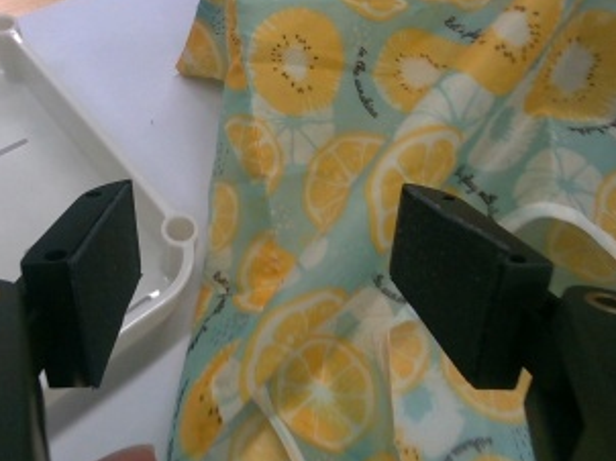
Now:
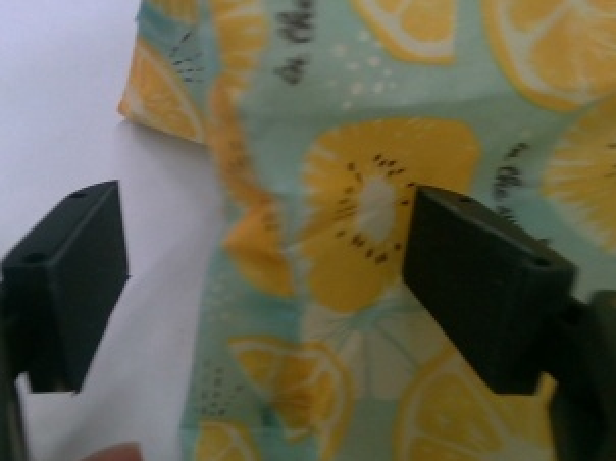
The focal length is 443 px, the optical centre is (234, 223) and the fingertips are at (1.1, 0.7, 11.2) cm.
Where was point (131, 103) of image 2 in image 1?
[185, 57]
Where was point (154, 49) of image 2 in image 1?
[203, 21]
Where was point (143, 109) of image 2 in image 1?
[192, 59]
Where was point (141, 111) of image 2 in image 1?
[190, 60]
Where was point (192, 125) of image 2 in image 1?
[216, 62]
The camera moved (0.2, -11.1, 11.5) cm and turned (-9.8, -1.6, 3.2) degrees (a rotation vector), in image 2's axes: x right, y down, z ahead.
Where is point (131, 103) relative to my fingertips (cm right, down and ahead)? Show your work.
Match in image 1: (185, 57)
Lens distortion: small
Corrected for the turn = (185, 57) rotated by (9.8, 1.6, -3.2) degrees = (182, -33)
Parallax in y = -33 - 103 = -136 px
Pixels from centre = -33 - 223 = -256 px
Depth = (focal length * move down - pixels from centre * move ahead) / parallax = (443 * (-11.1) - (-256) * 11.5) / (-136) = (-4917.3 - (-2944)) / (-136) = -1973.3 / (-136) = 14.5 cm
Right of the camera = (x - centre x) * depth / focal length = (131 - 234) * 14.5 / 443 = -3.4 cm
Down from the camera = (y - centre y) * depth / focal length = (103 - 223) * 14.5 / 443 = -3.9 cm
Offset = (right, down, depth) - fingertips = (-3.4, -3.9, 14.5) - (1.1, 0.7, 11.2) = (-4.5, -4.6, 3.3) cm
Is that point where the fingertips would close? no
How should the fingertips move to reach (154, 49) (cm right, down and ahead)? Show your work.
Match in image 1: (203, 21)
Lens distortion: small
Corrected for the turn = (203, 21) rotated by (9.8, 1.6, -3.2) degrees = (198, -77)
Parallax in y = -77 - 49 = -126 px
Pixels from centre = -77 - 223 = -300 px
Depth = (focal length * move down - pixels from centre * move ahead) / parallax = (443 * (-11.1) - (-300) * 11.5) / (-126) = (-4917.3 - (-3450)) / (-126) = -1467.3 / (-126) = 11.6 cm
Right of the camera = (x - centre x) * depth / focal length = (154 - 234) * 11.6 / 443 = -2.1 cm
Down from the camera = (y - centre y) * depth / focal length = (49 - 223) * 11.6 / 443 = -4.6 cm
Offset = (right, down, depth) - fingertips = (-2.1, -4.6, 11.6) - (1.1, 0.7, 11.2) = (-3.2, -5.3, 0.4) cm
Is that point where the fingertips would close? no
